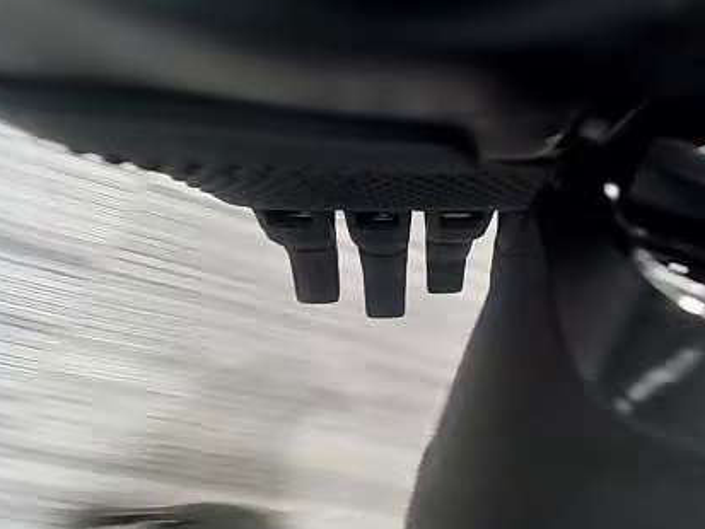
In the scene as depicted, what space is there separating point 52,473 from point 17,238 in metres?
0.21

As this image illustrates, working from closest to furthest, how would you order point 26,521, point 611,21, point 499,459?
point 611,21 → point 499,459 → point 26,521

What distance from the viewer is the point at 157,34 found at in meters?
0.05

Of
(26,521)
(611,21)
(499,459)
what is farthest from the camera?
(26,521)

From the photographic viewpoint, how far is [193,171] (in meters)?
0.08

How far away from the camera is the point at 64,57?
2.24 inches

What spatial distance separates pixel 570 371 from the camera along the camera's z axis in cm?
6.2

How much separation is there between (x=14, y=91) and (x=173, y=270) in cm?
51.3

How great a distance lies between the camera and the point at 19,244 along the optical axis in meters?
0.54

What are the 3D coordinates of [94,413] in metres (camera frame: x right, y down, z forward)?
(-0.226, 0.134, 0.515)

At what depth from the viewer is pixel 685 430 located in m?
0.06

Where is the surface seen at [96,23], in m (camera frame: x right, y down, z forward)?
(-0.023, -0.022, 0.053)

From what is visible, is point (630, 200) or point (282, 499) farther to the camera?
point (282, 499)

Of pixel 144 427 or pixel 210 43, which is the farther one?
pixel 144 427

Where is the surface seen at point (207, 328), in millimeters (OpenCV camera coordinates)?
(-140, 64, 548)

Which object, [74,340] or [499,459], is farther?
[74,340]

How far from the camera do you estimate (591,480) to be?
64 millimetres

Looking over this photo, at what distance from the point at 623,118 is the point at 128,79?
5.5 cm

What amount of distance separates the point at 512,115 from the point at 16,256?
576 millimetres

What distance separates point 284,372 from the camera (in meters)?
0.55

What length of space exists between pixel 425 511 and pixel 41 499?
506mm

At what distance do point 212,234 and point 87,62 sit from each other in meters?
0.53

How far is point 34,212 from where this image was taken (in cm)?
55.0
